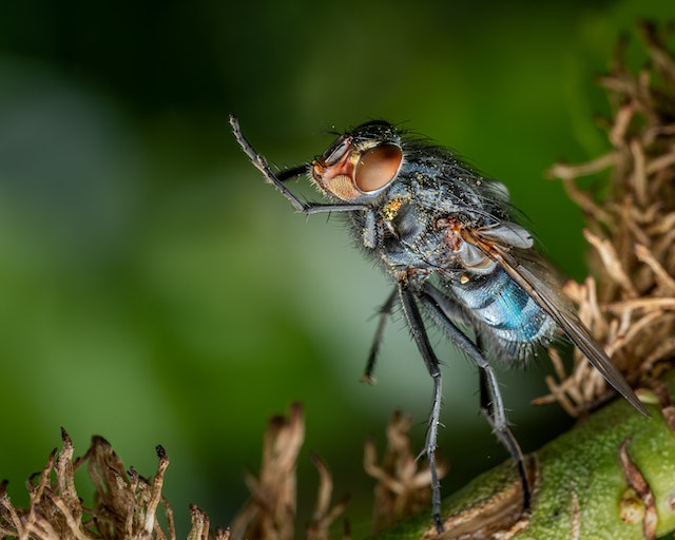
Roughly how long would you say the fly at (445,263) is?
1.8 cm
